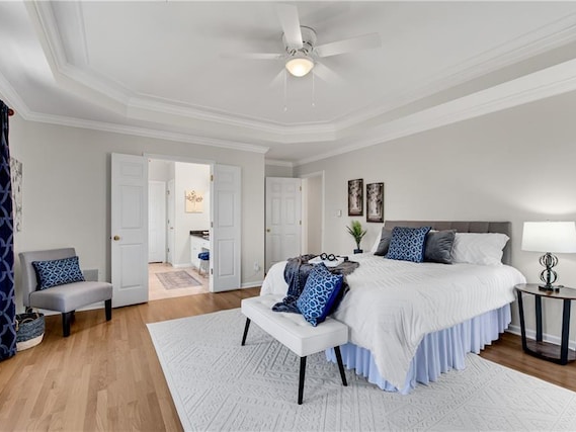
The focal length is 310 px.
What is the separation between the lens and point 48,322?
3644 millimetres

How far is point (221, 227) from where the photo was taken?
5.07 m

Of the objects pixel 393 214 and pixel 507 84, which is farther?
pixel 393 214

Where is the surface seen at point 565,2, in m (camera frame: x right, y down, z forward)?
(1.90, -1.46, 2.11)

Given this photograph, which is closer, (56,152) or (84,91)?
(84,91)

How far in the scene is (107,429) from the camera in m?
1.82

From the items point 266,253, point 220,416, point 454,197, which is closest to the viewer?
point 220,416

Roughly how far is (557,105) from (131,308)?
5468 millimetres

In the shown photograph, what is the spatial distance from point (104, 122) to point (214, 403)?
3789 mm

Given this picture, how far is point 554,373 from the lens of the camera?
8.15 ft

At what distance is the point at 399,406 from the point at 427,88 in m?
3.14

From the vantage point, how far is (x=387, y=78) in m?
3.25

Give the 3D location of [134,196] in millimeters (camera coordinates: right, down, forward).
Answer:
(-2185, -273, 4318)

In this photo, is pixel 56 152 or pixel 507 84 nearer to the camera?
pixel 507 84

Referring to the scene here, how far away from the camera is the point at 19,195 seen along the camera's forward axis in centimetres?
350

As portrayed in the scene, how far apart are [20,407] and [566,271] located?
15.1ft

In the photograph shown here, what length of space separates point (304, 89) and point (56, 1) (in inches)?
91.7

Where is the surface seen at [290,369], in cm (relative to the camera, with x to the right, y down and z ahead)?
(2, 127, 252)

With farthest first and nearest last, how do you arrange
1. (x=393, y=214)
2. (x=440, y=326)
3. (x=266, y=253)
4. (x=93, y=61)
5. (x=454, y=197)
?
1. (x=266, y=253)
2. (x=393, y=214)
3. (x=454, y=197)
4. (x=93, y=61)
5. (x=440, y=326)

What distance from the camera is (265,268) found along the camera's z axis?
20.5 ft

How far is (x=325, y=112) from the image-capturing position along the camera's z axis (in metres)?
4.36

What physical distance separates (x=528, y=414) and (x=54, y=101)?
16.4 ft

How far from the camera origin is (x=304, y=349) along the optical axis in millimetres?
2062
